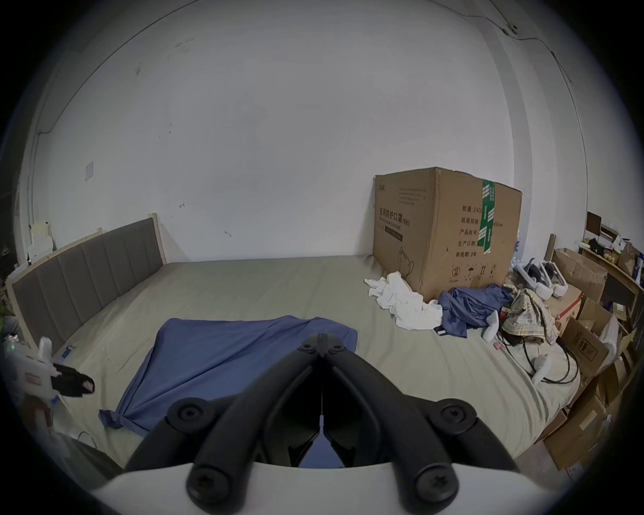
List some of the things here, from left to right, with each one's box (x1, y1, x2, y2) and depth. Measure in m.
1. blue cloth: [99, 316, 358, 468]; 0.404 m
2. white cloth: [364, 272, 442, 330]; 0.675 m
3. large cardboard box: [373, 168, 522, 301]; 0.538 m
4. blue cloth: [438, 284, 513, 337]; 0.510 m

